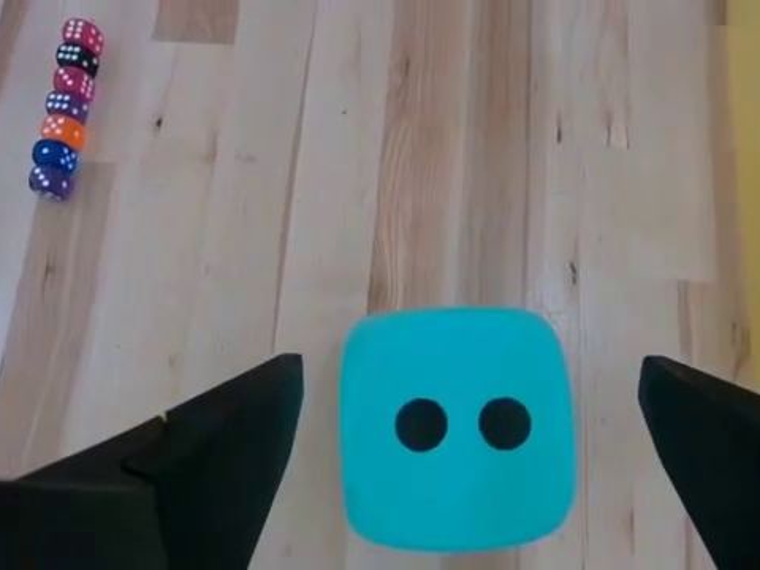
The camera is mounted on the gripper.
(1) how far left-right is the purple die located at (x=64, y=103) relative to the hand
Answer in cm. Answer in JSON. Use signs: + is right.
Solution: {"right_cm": -19.8}
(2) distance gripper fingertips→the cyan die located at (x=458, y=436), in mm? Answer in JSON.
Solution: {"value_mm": 65}
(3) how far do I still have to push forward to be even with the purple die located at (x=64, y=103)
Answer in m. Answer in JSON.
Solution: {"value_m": 0.185}
